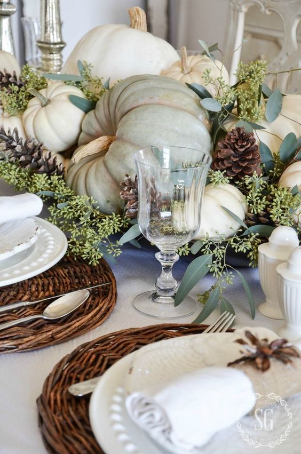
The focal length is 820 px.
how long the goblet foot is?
2.6 inches
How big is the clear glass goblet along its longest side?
6.7 inches
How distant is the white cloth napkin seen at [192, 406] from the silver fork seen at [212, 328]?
6.9 inches
